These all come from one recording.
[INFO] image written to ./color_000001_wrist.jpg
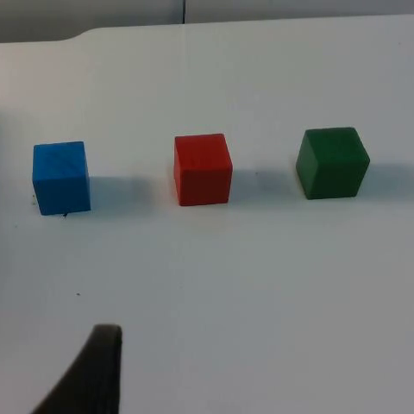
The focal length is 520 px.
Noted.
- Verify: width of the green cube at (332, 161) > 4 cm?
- Yep.
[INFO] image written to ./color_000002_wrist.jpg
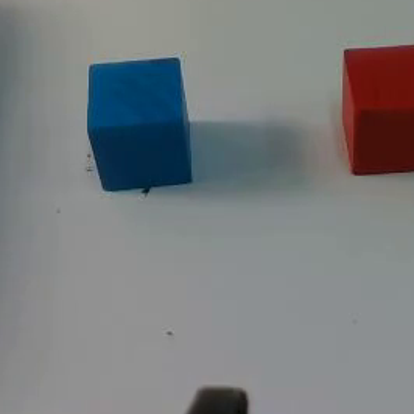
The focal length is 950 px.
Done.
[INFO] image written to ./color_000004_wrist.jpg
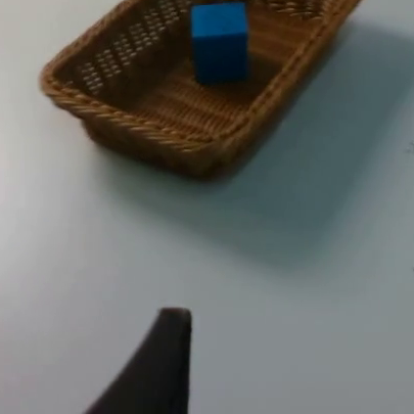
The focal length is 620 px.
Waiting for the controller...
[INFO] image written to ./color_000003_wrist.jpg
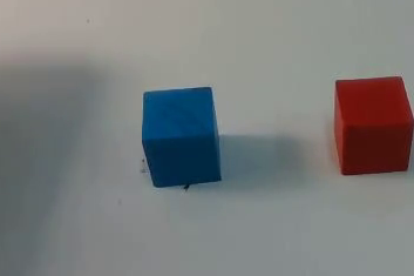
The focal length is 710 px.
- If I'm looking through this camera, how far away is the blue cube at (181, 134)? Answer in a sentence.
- The camera depth at the blue cube at (181, 134) is 47.4 cm.
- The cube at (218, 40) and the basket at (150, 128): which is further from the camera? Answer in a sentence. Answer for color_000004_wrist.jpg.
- Of the cube at (218, 40) and the basket at (150, 128), the one sitting further away is the cube.
